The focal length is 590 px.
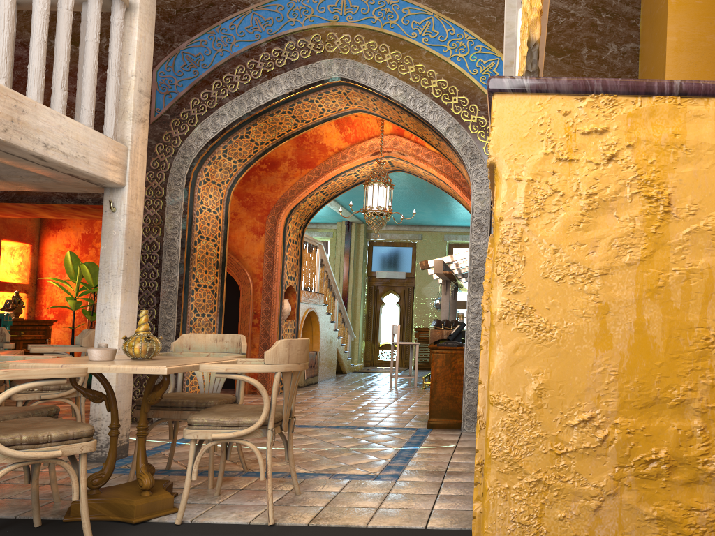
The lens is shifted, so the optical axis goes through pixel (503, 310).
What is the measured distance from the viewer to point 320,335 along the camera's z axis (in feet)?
43.5

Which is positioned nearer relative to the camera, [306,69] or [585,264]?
[585,264]

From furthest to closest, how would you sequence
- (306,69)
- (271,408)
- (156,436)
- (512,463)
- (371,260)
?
1. (371,260)
2. (306,69)
3. (156,436)
4. (271,408)
5. (512,463)

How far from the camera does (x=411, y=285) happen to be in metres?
18.7

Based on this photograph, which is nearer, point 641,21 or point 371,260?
point 641,21

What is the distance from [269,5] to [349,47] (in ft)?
3.78

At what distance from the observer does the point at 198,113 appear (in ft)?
24.7

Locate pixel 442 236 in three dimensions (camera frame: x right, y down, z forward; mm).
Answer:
(-1863, -2294, 18516)

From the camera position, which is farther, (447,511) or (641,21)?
(641,21)

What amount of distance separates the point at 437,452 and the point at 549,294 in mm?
4711

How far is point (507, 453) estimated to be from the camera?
5.35 feet

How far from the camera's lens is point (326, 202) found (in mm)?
11746

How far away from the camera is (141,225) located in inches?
220

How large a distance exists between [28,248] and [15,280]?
0.61 m

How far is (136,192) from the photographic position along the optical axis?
550cm

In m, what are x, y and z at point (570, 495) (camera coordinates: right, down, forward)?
(0.20, 0.51, 1.63)

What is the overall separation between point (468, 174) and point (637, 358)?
6202 millimetres

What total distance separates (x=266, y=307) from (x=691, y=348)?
400 inches

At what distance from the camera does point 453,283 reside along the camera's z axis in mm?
13216

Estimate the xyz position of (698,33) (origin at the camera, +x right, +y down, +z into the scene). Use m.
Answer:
(2.02, -2.91, 6.23)

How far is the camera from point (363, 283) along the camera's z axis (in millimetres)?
18399

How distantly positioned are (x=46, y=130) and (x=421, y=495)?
3939mm

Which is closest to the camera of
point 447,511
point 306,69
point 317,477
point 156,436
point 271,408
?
point 271,408
